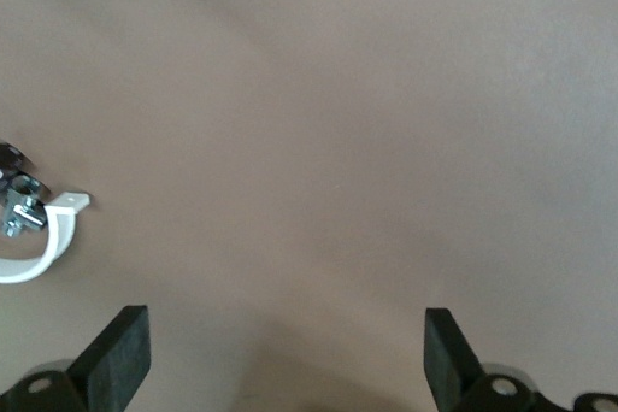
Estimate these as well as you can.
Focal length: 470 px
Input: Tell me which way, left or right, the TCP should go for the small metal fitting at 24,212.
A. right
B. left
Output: B
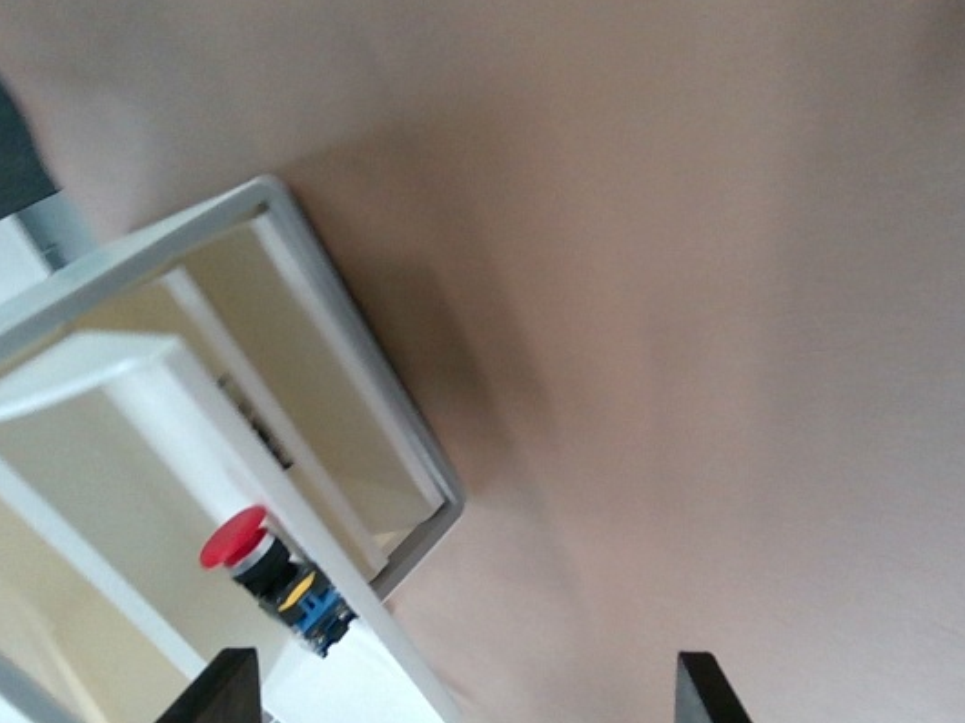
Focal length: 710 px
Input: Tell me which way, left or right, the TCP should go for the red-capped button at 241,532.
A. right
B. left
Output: B
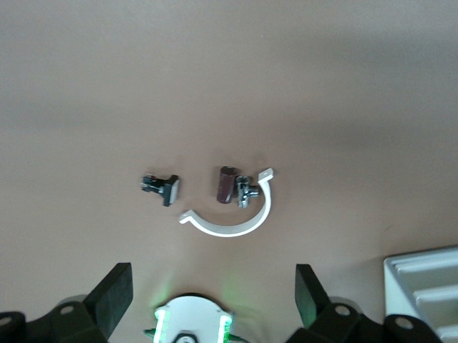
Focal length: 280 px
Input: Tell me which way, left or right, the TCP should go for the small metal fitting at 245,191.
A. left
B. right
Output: B
